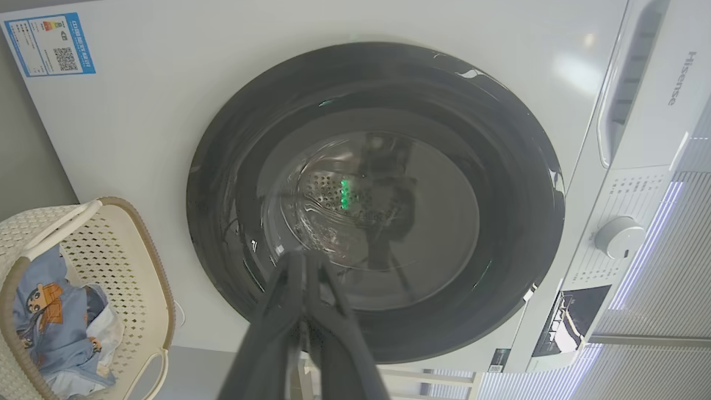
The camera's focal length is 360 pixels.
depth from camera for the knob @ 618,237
45.8 centimetres
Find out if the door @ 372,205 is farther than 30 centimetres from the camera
yes
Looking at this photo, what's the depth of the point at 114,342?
50.8 centimetres
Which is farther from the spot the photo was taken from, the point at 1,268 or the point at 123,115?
the point at 123,115
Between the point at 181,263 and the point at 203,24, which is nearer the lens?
the point at 203,24
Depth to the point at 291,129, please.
40.5 centimetres
